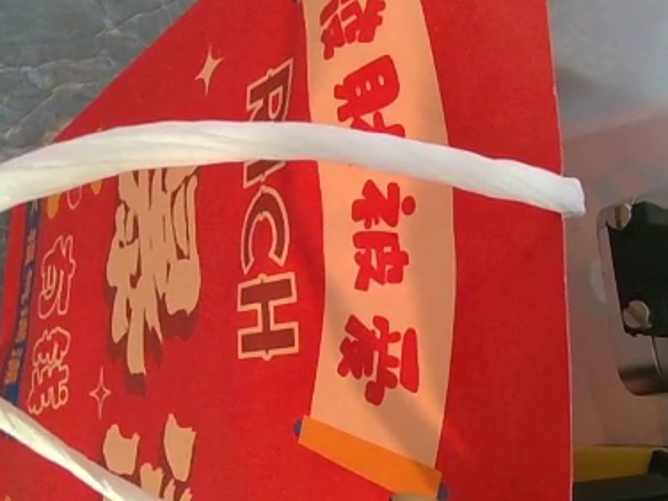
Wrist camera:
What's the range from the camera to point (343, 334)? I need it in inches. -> 5.0 inches from the camera.
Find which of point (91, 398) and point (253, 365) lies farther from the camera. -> It would be point (91, 398).
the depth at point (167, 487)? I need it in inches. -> It's about 6.7 inches away.
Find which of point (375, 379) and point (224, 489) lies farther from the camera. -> My answer is point (224, 489).
